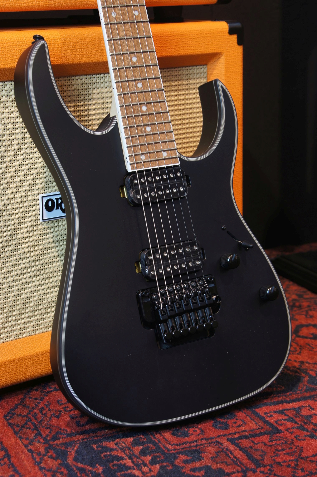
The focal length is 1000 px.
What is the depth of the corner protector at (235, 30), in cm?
140.1
